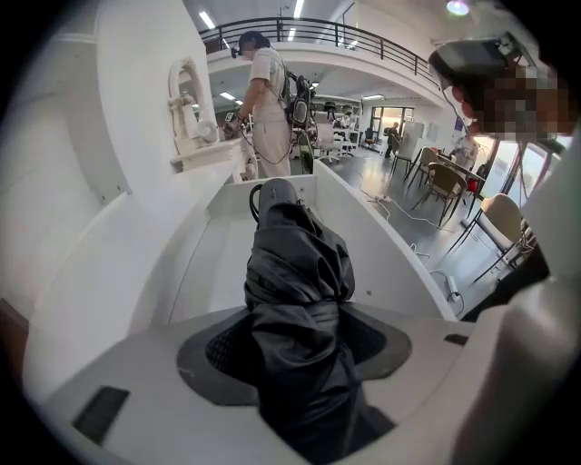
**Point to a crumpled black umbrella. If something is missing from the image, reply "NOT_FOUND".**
column 295, row 264

